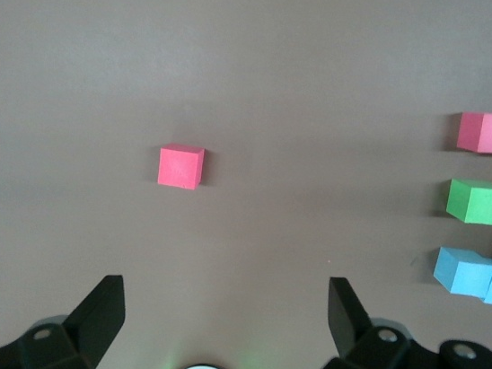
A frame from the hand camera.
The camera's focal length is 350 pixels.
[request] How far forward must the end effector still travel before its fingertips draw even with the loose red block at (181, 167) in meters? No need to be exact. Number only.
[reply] 0.40
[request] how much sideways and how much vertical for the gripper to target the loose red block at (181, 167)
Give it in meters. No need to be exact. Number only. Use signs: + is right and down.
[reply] [-0.10, -0.02]
